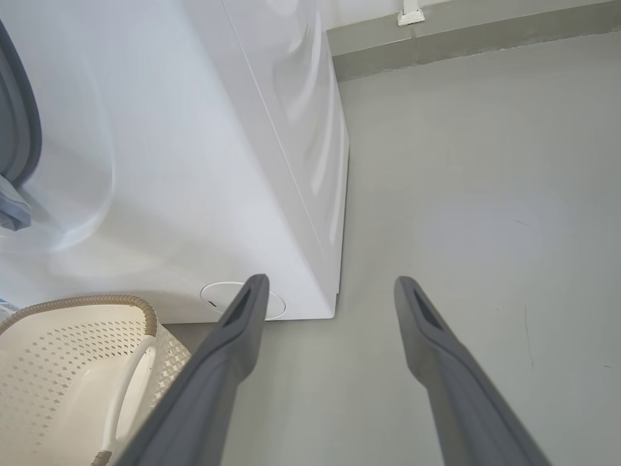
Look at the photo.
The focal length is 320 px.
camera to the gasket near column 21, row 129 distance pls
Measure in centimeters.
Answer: 25.1 cm
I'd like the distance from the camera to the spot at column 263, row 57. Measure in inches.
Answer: 9.7 in
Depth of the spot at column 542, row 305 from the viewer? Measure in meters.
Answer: 0.365 m
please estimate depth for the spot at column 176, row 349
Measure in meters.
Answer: 0.393 m
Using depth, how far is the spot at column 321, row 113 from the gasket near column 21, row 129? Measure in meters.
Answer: 0.314 m
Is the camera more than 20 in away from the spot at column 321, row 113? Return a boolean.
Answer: False
